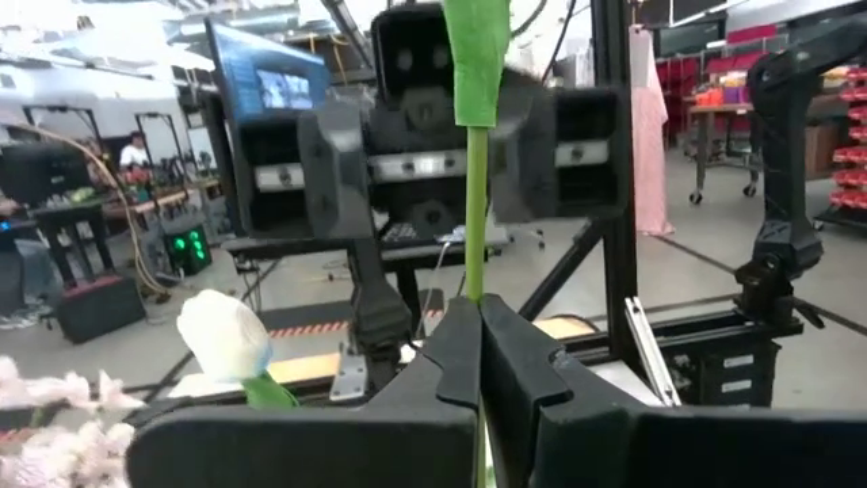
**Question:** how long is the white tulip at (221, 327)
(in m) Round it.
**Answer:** About 0.05 metres

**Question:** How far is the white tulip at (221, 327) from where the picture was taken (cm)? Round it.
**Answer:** About 20 centimetres

